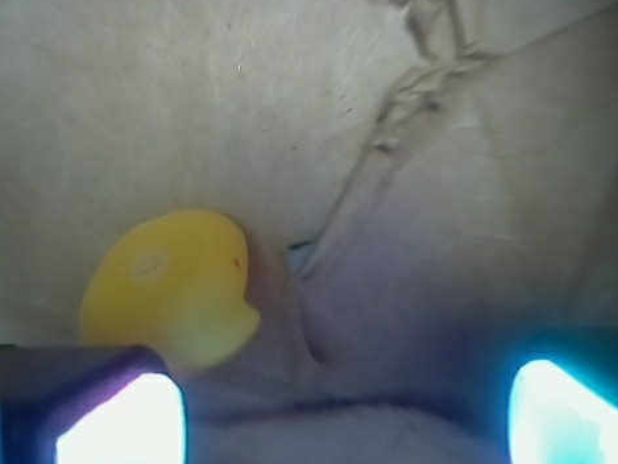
Query: Can you tell how far the spot at pixel (256, 280) is from the camera?
Result: Approx. 9.6 cm
Query: Can you tell how far the spot at pixel (294, 315) is from the camera?
Result: Approx. 9.7 cm
Query: Can you tell how far the spot at pixel (214, 131) is from the camera?
Result: Approx. 8.9 cm
Query: Can you tell how far the spot at pixel (268, 423) is from the camera?
Result: Approx. 10.2 cm
Query: Can you tell how far the spot at pixel (510, 17) is from the camera?
Result: Approx. 8.1 cm
